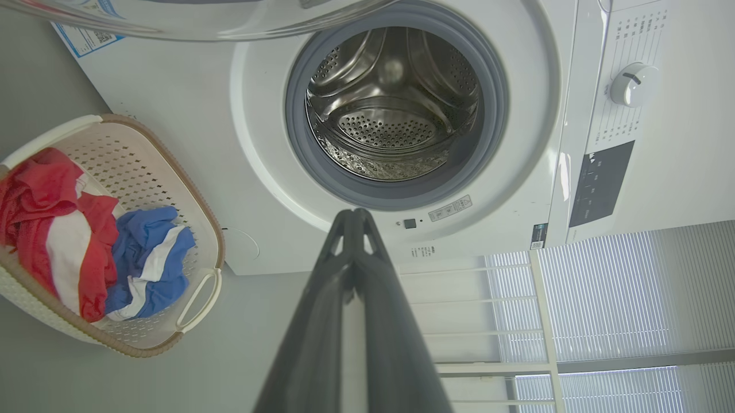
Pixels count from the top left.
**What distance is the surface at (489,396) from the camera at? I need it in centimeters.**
Around 180.3 cm

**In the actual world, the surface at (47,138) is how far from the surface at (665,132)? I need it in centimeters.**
Around 80.9 cm

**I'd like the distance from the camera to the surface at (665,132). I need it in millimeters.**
Around 419 mm

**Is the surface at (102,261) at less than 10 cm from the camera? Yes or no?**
No

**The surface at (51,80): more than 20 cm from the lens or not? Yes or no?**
Yes

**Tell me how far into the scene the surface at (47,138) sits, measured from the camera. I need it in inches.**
Around 10.7 in

